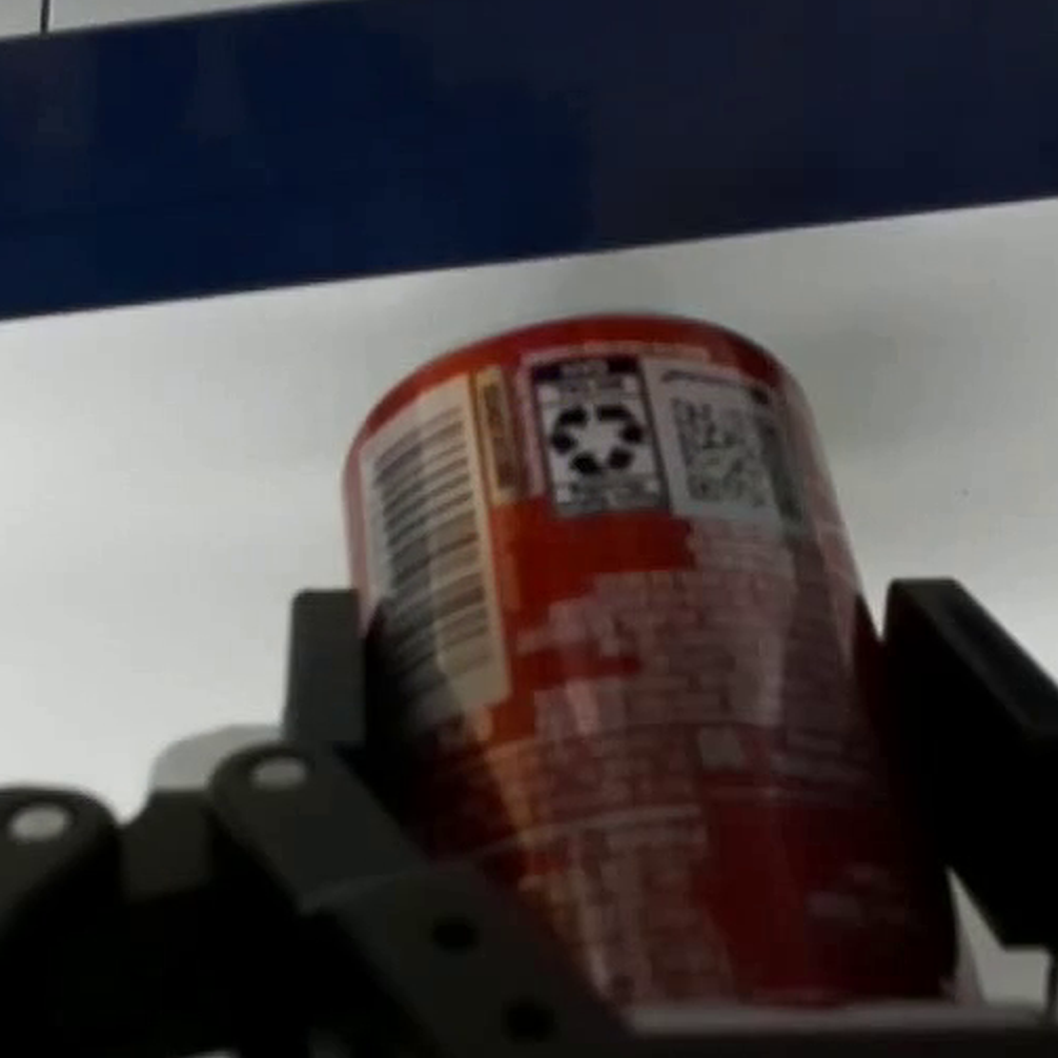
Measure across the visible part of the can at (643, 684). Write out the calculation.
Real size ~ 4.7 cm
Edges: (408, 747), (865, 625)
Size in the image = sqrt((865 - 408)**2 + (747 - 625)**2) = 473 px
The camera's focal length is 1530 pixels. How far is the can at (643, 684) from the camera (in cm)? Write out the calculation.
Depth = focal length * real size / size in the image = 1530 * 4.7 / 473 = 15.2 cm
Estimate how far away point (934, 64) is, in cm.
25.2
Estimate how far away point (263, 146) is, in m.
0.254
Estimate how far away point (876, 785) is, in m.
0.141
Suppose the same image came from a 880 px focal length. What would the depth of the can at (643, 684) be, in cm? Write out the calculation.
Depth = focal length * real size / size in the image = 880 * 4.7 / 473 = 8.7 cm
